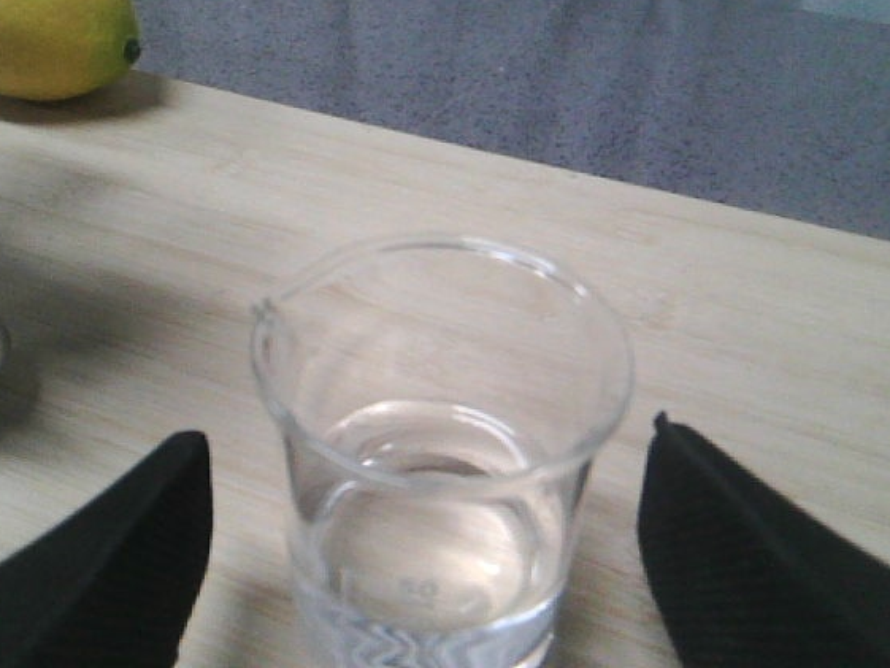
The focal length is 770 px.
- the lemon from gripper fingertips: 215 millimeters.
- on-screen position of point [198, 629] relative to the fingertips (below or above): Below.
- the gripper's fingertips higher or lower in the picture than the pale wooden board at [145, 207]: Lower.
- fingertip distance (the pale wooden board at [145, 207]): 148 millimeters.
